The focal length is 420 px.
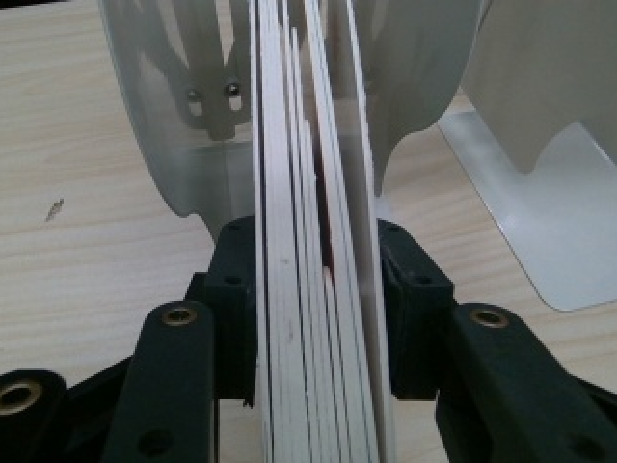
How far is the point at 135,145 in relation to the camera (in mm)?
252

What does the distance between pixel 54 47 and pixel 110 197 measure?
0.16 metres

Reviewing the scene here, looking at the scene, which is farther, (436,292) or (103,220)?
(103,220)

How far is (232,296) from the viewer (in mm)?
75

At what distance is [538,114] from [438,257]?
0.270 feet

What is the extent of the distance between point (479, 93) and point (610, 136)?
0.08 meters

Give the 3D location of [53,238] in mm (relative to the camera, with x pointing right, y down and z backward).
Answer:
(-138, 4, -215)

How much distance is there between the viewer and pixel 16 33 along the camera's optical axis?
30.8 cm

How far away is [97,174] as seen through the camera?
0.24 metres

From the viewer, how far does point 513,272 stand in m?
0.22

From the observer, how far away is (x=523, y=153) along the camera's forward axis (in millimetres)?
223

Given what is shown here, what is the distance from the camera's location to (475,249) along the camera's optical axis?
223 millimetres

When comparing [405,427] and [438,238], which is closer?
[405,427]

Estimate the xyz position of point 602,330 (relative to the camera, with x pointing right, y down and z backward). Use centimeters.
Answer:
(13.5, 4.6, -20.3)

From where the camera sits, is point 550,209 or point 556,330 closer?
point 556,330

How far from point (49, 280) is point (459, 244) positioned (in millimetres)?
213

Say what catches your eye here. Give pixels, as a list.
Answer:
- curved divider [155,116]

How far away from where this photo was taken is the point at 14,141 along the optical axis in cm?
25.0
